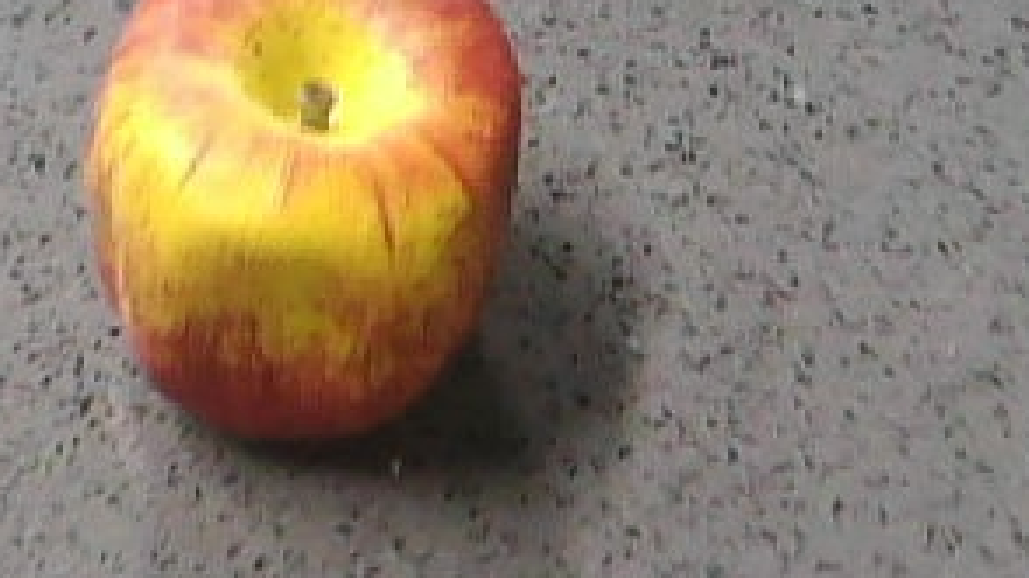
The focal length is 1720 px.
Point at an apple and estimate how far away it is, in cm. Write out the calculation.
Pixel: (306, 120)
Edges: (89, 150), (508, 210)
Span in pixels = sqrt((508 - 89)^2 + (210 - 150)^2) = 423 px
Physical span ≈ 6.3 cm
Depth = focal length * physical span / span in pixels = 1720 * 6.3 / 423 = 25.6 cm
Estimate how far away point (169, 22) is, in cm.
25.9
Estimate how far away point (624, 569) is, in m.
0.300
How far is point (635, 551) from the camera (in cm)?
30.2
